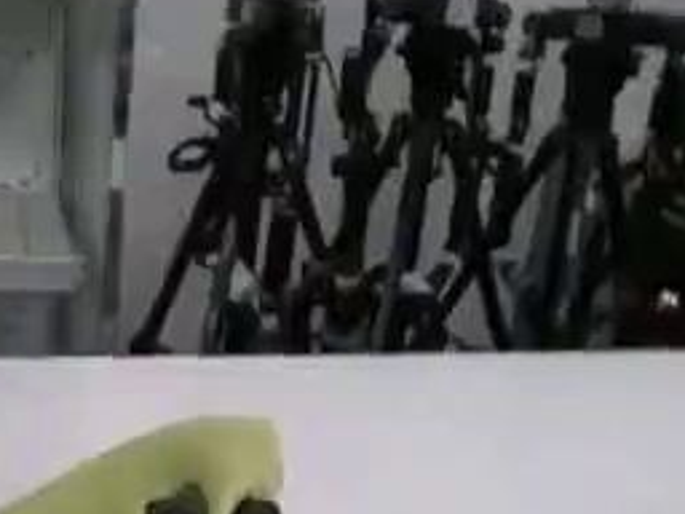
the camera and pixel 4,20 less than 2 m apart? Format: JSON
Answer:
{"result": true}
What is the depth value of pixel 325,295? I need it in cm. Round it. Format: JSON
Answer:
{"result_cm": 128}
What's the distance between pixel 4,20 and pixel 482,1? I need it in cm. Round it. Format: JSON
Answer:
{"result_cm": 71}
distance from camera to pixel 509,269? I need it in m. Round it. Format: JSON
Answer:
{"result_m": 1.56}
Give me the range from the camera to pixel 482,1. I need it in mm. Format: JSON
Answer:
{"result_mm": 1363}
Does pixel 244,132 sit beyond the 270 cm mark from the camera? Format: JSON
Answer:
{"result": false}
